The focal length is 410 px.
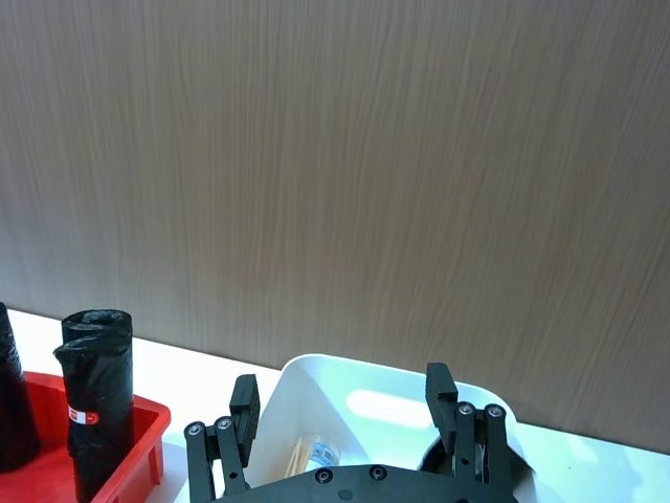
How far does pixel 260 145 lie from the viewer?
1.362 feet

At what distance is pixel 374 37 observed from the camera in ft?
1.166

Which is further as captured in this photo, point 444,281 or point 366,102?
point 444,281

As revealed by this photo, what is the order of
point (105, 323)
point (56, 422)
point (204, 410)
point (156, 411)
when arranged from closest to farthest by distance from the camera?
point (105, 323) → point (156, 411) → point (56, 422) → point (204, 410)

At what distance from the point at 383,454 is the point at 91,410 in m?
0.259

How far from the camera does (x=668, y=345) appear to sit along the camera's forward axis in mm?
405

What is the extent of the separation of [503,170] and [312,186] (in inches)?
7.17

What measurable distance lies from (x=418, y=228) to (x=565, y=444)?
0.300 metres

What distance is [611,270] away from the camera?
0.389m

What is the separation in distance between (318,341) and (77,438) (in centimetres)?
25.7

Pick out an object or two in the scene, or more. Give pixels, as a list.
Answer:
- clear jar (315,454)

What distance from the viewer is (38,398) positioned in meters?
0.373

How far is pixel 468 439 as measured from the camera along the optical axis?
0.125 metres

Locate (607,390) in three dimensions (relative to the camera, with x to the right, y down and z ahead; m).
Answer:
(0.295, 0.148, 0.438)

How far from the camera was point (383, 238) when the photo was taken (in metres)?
0.426

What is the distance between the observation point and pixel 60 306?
22.10 inches

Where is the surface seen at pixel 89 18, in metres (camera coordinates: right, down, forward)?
(-0.239, -0.230, 0.401)

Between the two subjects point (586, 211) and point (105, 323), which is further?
point (586, 211)
